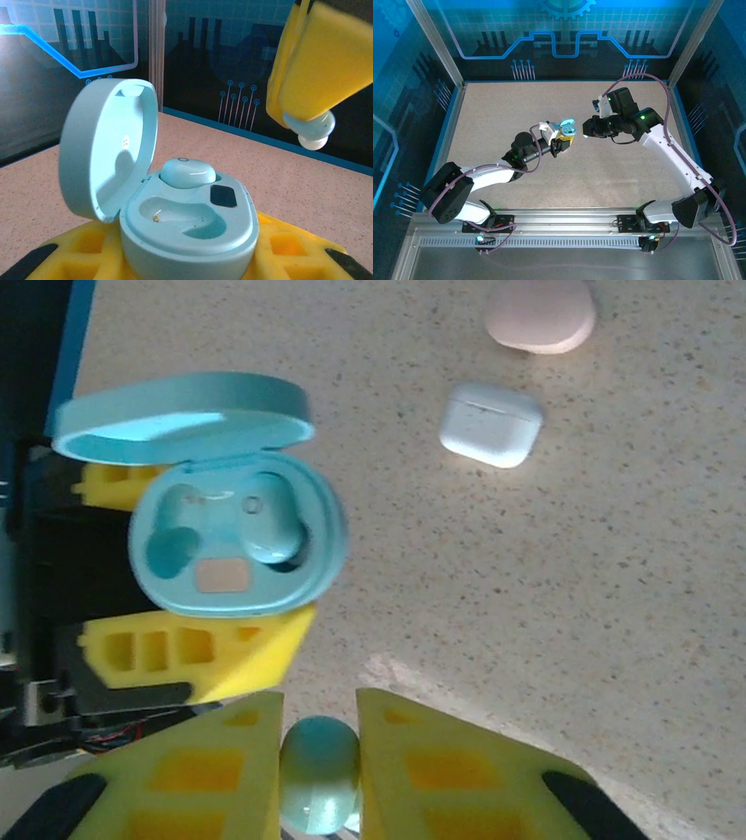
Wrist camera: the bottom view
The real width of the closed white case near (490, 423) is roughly 5.7 cm.
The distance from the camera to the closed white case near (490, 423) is 31.4 cm.
